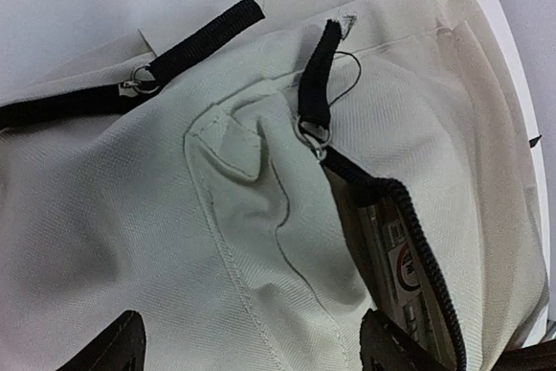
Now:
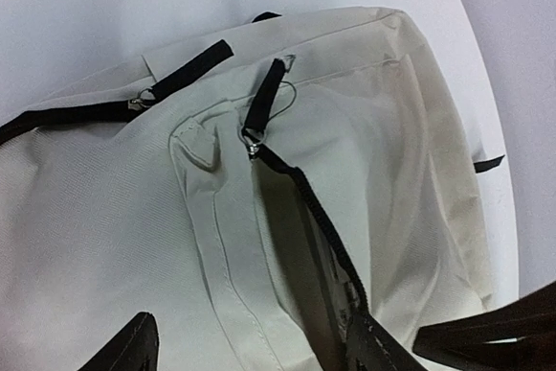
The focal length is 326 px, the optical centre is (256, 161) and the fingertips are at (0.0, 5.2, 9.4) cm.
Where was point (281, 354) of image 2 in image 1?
out of view
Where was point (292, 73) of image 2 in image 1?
[348, 40]
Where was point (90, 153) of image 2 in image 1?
[70, 164]
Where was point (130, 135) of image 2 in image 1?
[125, 135]
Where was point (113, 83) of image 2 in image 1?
[99, 64]
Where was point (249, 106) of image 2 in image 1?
[297, 87]
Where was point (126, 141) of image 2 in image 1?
[120, 144]
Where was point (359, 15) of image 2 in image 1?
out of view
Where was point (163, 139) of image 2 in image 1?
[174, 139]
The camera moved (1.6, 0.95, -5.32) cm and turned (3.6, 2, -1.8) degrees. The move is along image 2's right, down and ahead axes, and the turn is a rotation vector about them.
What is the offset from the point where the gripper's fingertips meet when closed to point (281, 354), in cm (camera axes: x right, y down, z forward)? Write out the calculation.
In image 1: out of view, so can't triangulate
Depth by eye: about 15.9 cm
Right of the camera: about 1.4 cm
Down from the camera: about 10.6 cm
From the fingertips = (right, down, depth) - fingertips = (1.4, 10.6, 15.9) - (0.0, 5.2, 9.4) = (1.4, 5.4, 6.5) cm
Between the fingers? no
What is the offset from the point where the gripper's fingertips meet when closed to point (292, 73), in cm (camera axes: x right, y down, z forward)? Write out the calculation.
In image 1: (348, 40)
Lens distortion: too large to triangulate
Depth by eye: about 19.0 cm
Right of the camera: about 2.1 cm
Down from the camera: about -5.3 cm
From the fingertips = (right, down, depth) - fingertips = (2.1, -5.3, 19.0) - (0.0, 5.2, 9.4) = (2.1, -10.5, 9.6) cm
Between the fingers? no
